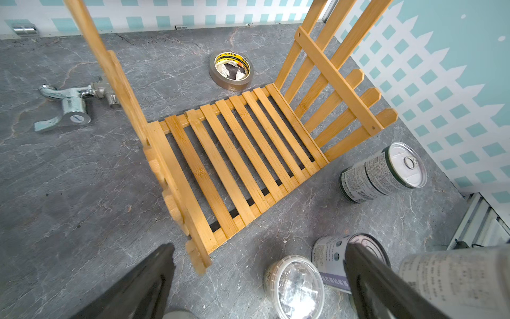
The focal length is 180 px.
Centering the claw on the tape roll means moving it 5.8 centimeters to the left and 6.5 centimeters up.
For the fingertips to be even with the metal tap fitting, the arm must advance 19.4 centimeters.
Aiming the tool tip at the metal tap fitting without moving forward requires 26.9 centimeters to the left and 3.2 centimeters up.
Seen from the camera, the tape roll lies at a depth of 41.0 centimeters.
